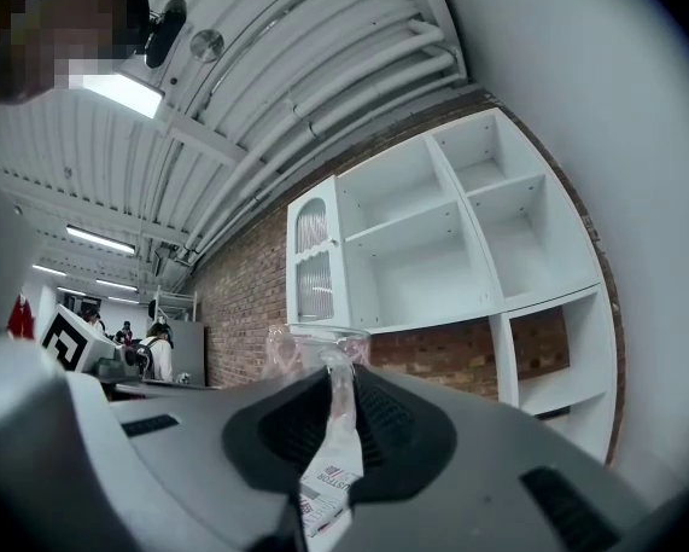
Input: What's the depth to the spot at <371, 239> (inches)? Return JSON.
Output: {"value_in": 25.5}
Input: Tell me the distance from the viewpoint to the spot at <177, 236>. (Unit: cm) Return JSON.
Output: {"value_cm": 236.3}
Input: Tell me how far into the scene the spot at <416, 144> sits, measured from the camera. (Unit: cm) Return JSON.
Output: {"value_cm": 58.7}
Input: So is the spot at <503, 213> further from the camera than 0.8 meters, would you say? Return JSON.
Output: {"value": false}
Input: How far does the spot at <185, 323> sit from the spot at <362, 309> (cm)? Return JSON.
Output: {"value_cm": 240.7}
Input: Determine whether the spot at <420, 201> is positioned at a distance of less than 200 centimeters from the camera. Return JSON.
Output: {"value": true}
